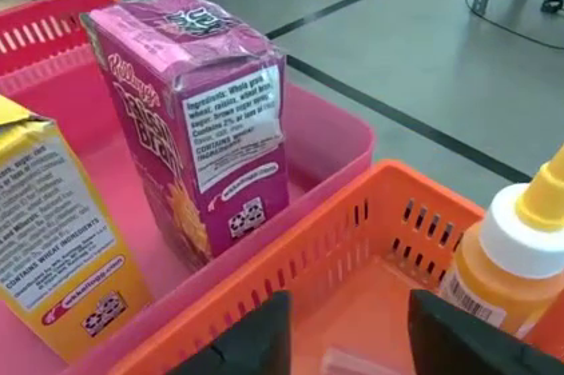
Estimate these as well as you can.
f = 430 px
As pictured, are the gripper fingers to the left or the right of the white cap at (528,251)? left
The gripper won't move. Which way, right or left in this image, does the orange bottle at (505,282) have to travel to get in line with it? left
